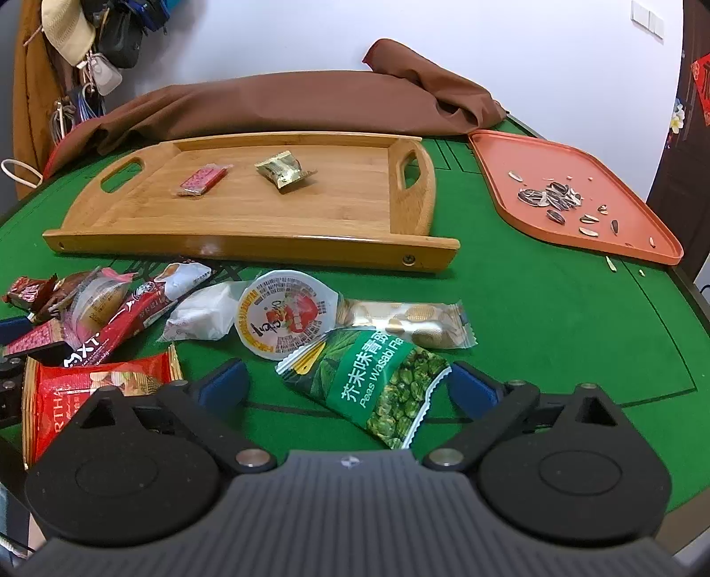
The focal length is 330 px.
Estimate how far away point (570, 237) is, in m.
0.253
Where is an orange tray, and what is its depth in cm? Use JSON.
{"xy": [533, 159], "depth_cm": 43.4}
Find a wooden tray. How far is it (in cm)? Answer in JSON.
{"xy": [353, 213], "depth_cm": 26.7}
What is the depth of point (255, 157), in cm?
37.4
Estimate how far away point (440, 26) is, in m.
0.745
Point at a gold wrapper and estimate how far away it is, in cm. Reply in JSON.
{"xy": [430, 325], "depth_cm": 16.9}
